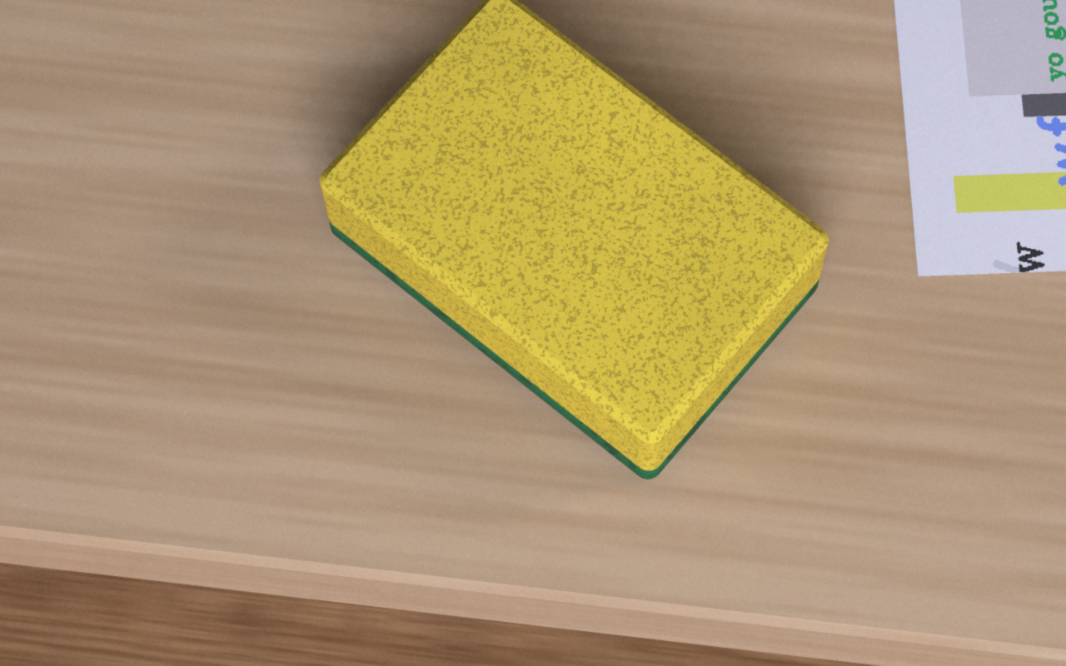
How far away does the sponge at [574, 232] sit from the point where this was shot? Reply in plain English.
In camera coordinates, the sponge at [574, 232] has a depth of 57.4 centimetres.
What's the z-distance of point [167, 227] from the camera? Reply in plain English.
From the look of it, point [167, 227] is 60.9 centimetres from the camera.
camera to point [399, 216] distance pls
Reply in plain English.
The distance between the camera and point [399, 216] comes out to 57.6 centimetres.
